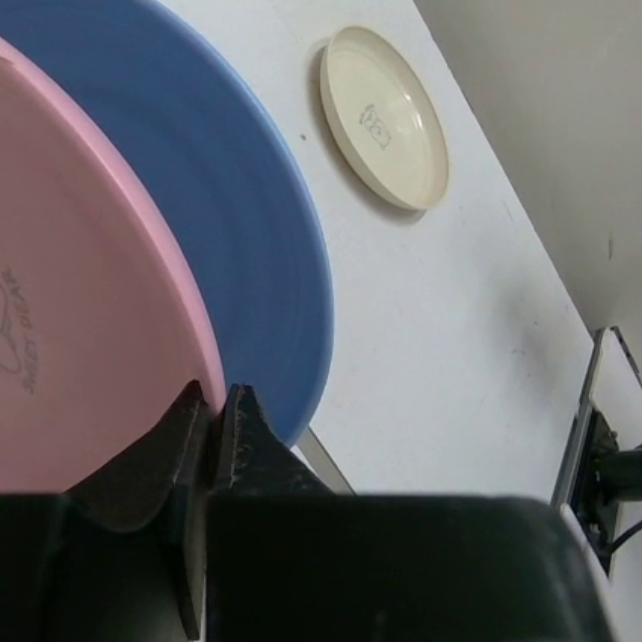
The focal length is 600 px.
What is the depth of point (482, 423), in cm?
60.1
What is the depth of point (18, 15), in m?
0.176
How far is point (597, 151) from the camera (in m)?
0.831
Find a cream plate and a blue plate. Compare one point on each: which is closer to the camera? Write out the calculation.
Cream plate: pixel (382, 120), depth ≈ 62.3 cm
Blue plate: pixel (179, 112), depth ≈ 17.8 cm
Compare the depths: 17.8 < 62.3
Closer to the camera: blue plate
